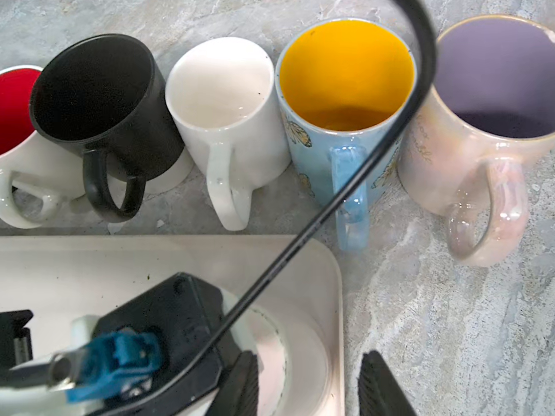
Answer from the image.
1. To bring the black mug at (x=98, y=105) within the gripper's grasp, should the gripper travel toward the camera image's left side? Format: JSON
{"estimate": "yes"}
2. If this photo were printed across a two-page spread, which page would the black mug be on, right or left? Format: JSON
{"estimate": "left"}
